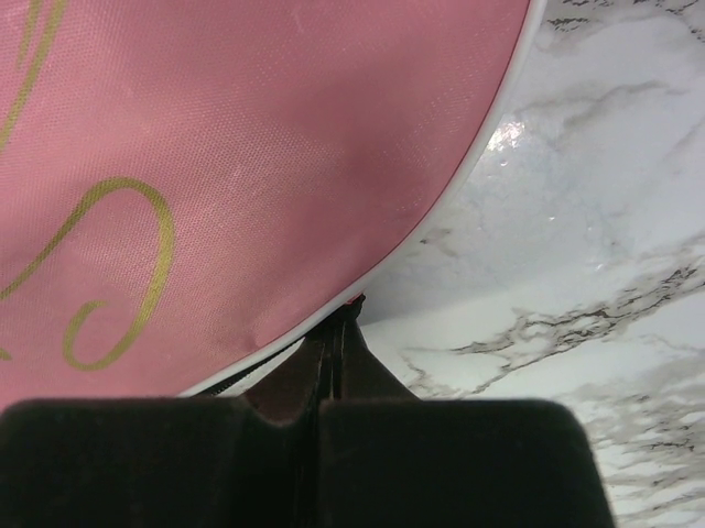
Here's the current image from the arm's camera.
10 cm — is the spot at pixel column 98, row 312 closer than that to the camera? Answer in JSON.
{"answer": false}
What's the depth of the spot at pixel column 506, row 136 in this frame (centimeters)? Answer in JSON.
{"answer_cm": 11.9}
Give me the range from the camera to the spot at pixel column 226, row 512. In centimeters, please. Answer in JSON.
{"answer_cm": 3.4}
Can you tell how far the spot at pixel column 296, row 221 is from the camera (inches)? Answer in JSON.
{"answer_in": 4.4}
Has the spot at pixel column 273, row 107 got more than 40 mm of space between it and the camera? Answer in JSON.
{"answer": true}
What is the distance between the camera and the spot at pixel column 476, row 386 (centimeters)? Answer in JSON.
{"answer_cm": 16.9}
